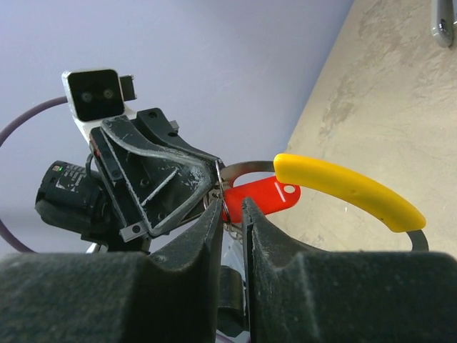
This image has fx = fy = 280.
If you kept only the pixel columns with index above width / 2, would the yellow segment seen at x=327, y=178 still be visible?
yes
Of the gripper's left or right sides in the wrist camera view, which one lacks the yellow segment seen at x=327, y=178?
left
